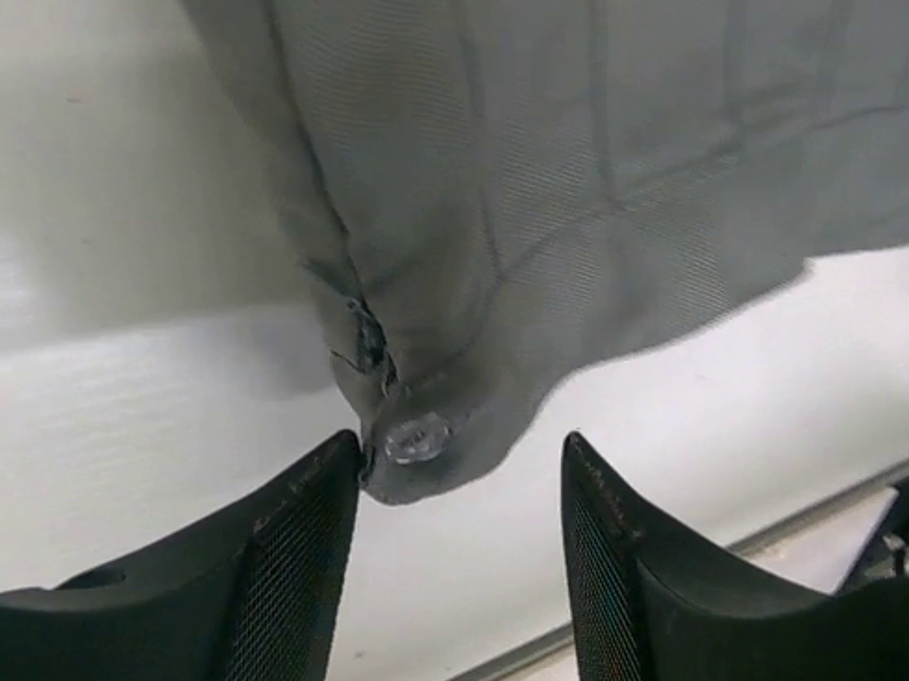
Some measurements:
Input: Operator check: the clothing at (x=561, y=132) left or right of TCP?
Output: Right, no doubt.
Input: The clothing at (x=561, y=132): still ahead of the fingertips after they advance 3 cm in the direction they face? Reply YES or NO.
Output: YES
